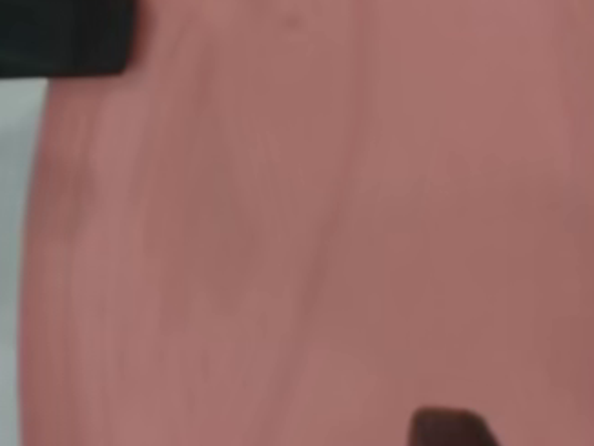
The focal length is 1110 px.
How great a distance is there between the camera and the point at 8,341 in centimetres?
49.2

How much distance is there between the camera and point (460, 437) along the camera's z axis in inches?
4.59

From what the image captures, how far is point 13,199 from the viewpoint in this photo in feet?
1.683

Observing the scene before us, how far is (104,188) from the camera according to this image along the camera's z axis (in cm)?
30.4

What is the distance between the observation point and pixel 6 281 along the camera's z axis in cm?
50.3
